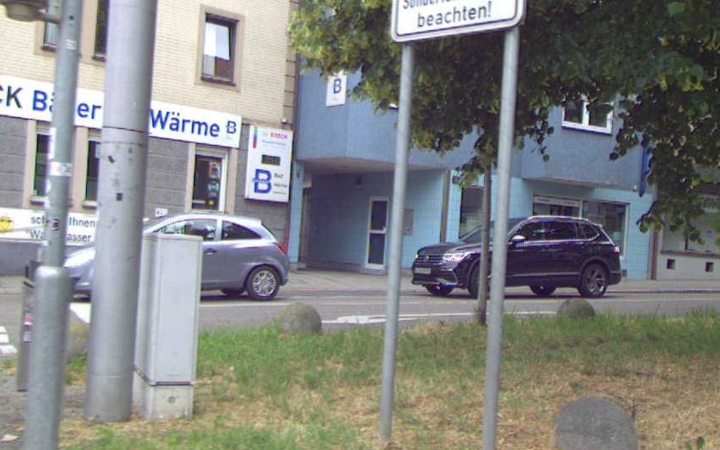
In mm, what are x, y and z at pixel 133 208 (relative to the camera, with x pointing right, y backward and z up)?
(-1592, -5786, 112)

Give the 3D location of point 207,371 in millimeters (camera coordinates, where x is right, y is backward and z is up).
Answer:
(-1345, -7283, -1245)

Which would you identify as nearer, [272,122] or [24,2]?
[24,2]

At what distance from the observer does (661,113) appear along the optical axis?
736 centimetres

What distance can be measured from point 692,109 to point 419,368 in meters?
2.94

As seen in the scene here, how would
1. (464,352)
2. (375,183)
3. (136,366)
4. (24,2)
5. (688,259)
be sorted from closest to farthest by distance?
(24,2) < (136,366) < (464,352) < (375,183) < (688,259)

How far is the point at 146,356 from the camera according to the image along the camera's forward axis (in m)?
5.73

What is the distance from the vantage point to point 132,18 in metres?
5.67

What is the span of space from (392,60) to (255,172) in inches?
608

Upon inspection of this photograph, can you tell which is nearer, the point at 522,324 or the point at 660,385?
the point at 660,385

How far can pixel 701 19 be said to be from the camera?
18.3 ft

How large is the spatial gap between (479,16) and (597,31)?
1553 mm

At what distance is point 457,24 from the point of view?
184 inches

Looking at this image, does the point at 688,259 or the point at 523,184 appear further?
the point at 688,259

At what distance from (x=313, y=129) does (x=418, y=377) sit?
15.2 m

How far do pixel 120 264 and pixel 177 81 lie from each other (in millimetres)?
15061

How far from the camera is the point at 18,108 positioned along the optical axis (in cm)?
1777

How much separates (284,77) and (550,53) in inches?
660

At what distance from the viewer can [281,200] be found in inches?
864

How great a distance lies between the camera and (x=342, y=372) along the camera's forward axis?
6.89m

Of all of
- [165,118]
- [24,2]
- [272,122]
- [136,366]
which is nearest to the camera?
[24,2]

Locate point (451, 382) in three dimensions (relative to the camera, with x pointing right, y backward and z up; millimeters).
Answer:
(704, -6441, -1173)

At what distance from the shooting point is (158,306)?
5.75 m
